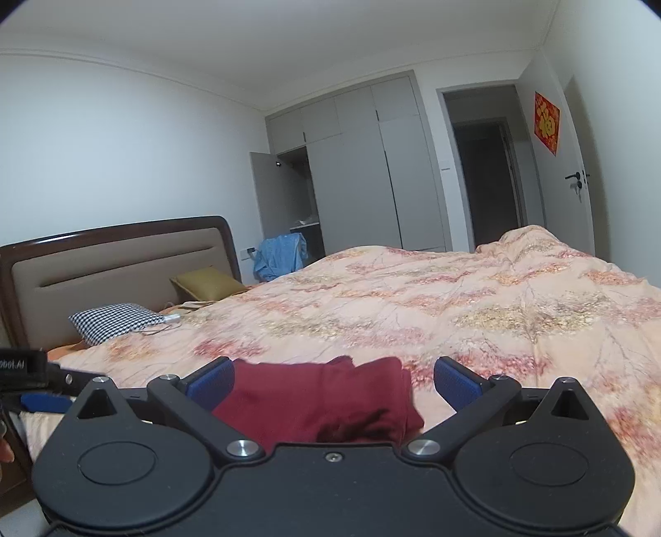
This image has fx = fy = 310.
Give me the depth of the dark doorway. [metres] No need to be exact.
3.9 meters or so.
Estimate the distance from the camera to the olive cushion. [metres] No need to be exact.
It's 1.8 meters away.
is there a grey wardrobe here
yep
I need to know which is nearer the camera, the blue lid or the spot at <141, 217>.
No blue lid in view, so I can't say.
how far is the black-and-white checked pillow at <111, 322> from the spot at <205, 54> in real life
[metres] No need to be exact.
Just about 2.4 meters.
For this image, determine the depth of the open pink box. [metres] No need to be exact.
This photo doesn't show any open pink box.
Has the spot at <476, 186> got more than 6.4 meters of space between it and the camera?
nope
